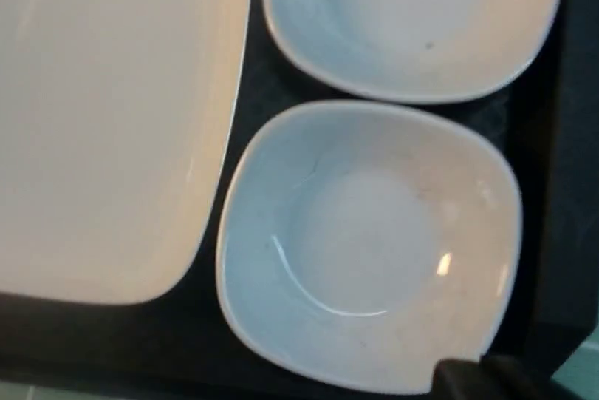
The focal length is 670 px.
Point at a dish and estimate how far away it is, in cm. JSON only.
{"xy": [368, 265], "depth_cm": 32.5}
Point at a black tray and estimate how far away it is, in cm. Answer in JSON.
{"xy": [154, 351], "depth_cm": 33.6}
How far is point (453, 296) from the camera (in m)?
0.311
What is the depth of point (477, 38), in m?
0.317
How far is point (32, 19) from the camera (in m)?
0.349
